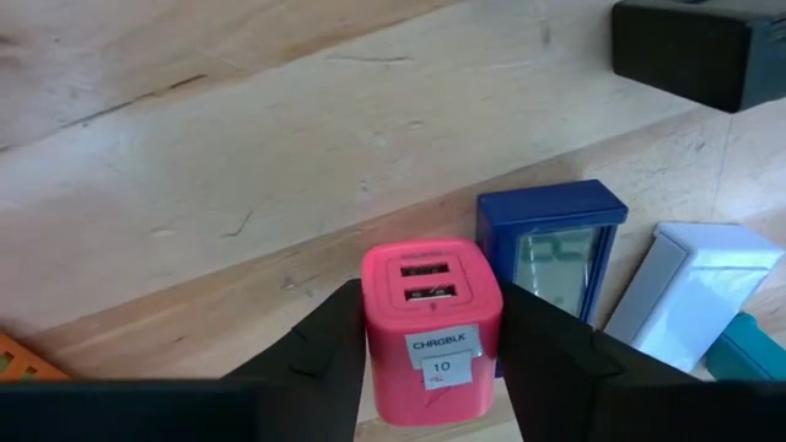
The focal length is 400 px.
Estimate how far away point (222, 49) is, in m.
0.074
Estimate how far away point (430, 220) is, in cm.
10.3
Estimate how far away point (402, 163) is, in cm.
9.2
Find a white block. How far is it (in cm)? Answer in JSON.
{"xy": [690, 285], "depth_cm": 11.4}
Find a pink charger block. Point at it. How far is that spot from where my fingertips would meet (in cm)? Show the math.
Where the fingertips would meet: pixel (433, 294), depth ≈ 11.0 cm
Pink charger block: pixel (431, 330), depth ≈ 8.1 cm
Forward = object depth − fingertip depth = 8.1 − 11.0 = -2.9 cm
Right of the fingertips ≈ -0.3 cm
Down from the fingertips ≈ 0.3 cm
Distance = √(forward² + right² + down²) = √((-2.9)² + (-0.3)² + 0.3²) = 2.9 cm
